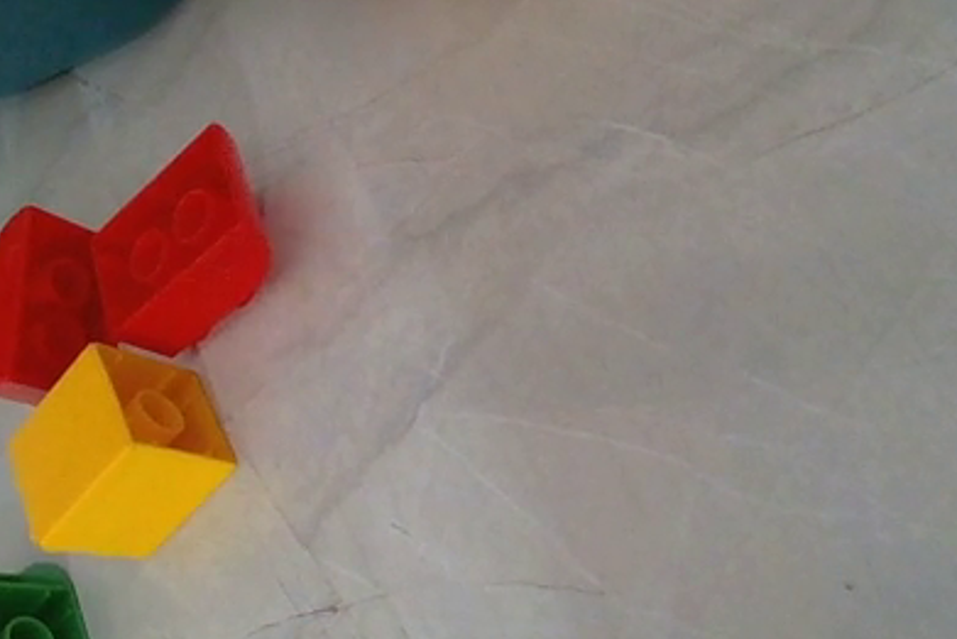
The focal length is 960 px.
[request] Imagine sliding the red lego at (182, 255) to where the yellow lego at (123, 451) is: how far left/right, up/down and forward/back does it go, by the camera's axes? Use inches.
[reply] 0 left, 2 down, 1 back
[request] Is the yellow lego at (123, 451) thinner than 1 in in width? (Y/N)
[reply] N
